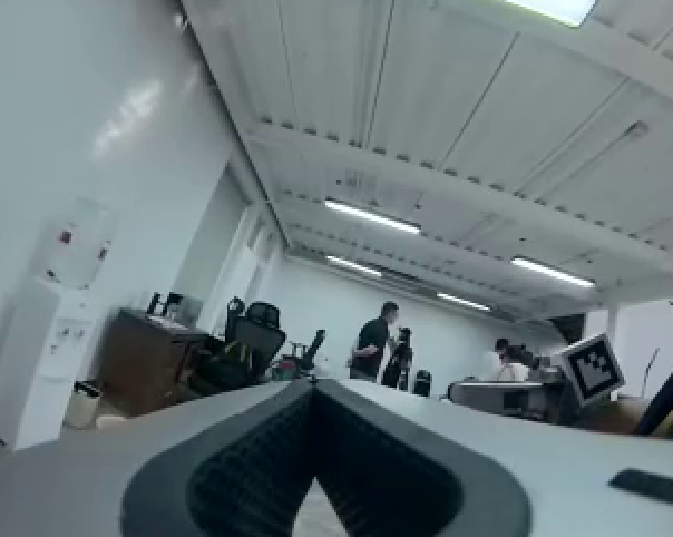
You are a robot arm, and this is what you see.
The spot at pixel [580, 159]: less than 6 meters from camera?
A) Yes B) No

A) Yes

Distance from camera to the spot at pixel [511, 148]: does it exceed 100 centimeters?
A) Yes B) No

A) Yes

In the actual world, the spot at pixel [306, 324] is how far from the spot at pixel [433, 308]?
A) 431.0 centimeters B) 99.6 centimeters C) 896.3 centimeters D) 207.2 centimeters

D) 207.2 centimeters

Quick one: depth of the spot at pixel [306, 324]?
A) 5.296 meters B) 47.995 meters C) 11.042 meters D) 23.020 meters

A) 5.296 meters

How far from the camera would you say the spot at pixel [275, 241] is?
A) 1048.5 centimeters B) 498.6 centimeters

B) 498.6 centimeters

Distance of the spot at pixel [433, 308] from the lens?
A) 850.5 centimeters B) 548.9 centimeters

B) 548.9 centimeters

